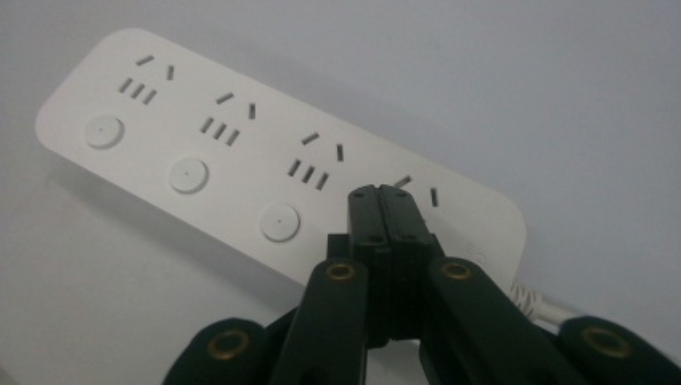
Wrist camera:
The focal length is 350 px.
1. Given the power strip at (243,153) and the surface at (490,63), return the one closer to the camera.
the power strip at (243,153)
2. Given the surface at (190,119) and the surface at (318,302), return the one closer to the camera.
the surface at (318,302)
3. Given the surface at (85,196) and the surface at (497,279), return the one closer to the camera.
the surface at (497,279)
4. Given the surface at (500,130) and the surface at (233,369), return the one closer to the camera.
the surface at (233,369)
